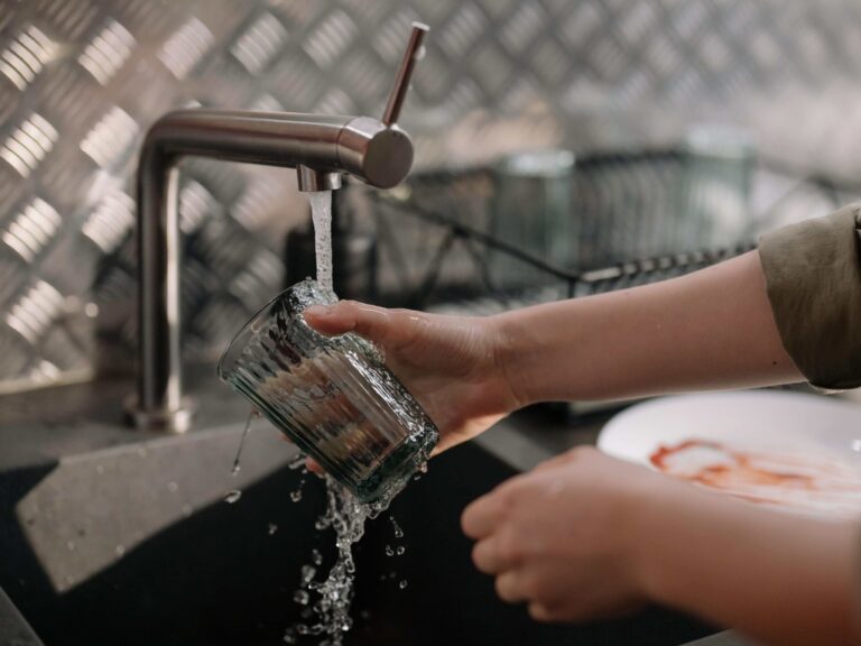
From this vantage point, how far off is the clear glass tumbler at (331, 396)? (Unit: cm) 78.7 centimeters
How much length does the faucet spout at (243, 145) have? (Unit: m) 0.264 meters
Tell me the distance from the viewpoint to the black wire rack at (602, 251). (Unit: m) 1.295 meters
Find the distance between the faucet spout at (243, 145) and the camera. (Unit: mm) 875 millimeters
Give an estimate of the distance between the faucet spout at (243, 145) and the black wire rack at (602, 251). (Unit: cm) 48.0 centimeters
